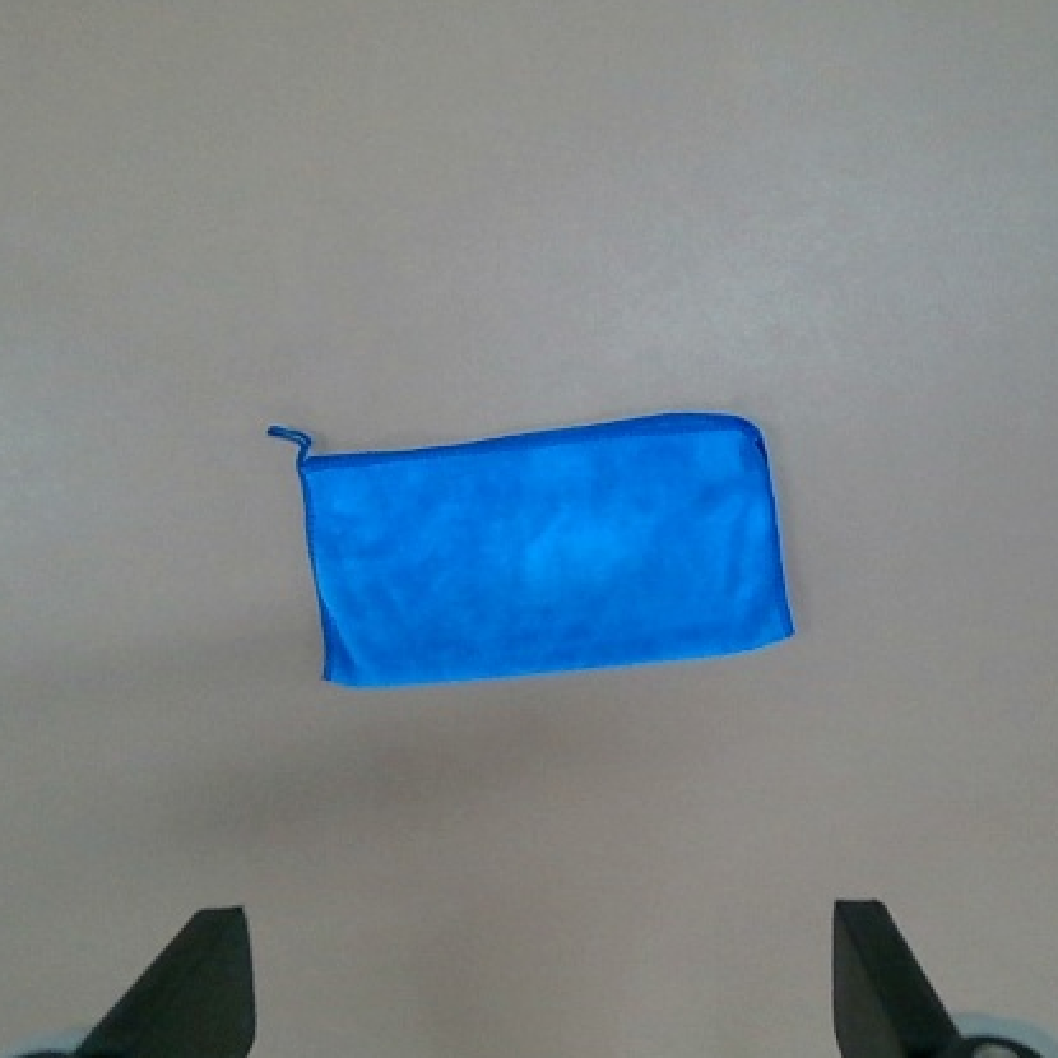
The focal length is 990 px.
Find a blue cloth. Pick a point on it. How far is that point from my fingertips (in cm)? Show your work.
Where the fingertips would meet: pixel (543, 921), depth ≈ 16.4 cm
Blue cloth: pixel (610, 544), depth ≈ 62.3 cm
Forward = object depth − fingertip depth = 62.3 − 16.4 = 45.9 cm
Right of the fingertips ≈ 1.2 cm
Down from the fingertips ≈ -7.1 cm
Straight-line distance = √(forward² + right² + down²) = √(45.9² + 1.2² + (-7.1)²) = 46.5 cm
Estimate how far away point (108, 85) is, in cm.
58.7
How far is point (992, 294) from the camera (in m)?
0.60
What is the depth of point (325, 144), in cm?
59.1
